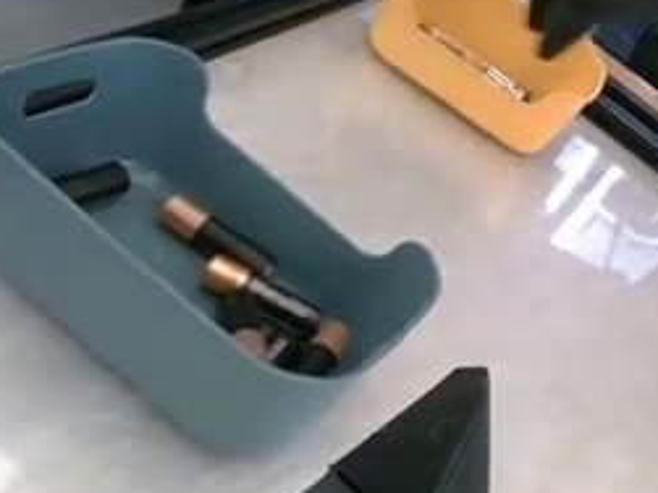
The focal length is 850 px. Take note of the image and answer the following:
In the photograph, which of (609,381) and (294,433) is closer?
(294,433)

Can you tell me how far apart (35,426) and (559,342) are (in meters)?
0.259

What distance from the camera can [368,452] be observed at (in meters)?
0.079

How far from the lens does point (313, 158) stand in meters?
0.459

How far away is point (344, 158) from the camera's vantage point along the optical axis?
0.471 meters

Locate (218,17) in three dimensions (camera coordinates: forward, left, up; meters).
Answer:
(0.496, 0.059, 0.128)

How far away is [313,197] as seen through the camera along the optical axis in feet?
1.426

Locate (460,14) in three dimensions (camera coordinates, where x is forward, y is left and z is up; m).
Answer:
(0.612, -0.096, 0.169)

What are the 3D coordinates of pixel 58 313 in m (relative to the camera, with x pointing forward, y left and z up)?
(0.304, 0.088, -0.022)

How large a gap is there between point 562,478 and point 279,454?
133 mm

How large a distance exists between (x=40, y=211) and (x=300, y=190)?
6.69 inches

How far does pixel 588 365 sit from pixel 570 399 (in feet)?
0.110

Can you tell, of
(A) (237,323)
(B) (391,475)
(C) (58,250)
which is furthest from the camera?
(A) (237,323)

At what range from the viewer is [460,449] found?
7.7 centimetres

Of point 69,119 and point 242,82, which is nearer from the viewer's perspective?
point 69,119

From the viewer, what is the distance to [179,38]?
466 mm

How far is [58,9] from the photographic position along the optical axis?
2.046 meters

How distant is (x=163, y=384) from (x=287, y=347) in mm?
57

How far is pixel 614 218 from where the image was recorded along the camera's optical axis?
0.562m

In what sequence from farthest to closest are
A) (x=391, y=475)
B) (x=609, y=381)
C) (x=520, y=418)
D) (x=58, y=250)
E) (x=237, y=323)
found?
(x=609, y=381) → (x=520, y=418) → (x=237, y=323) → (x=58, y=250) → (x=391, y=475)

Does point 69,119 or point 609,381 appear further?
point 609,381

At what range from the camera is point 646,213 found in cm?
58.9

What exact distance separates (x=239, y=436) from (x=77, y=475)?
0.050 m
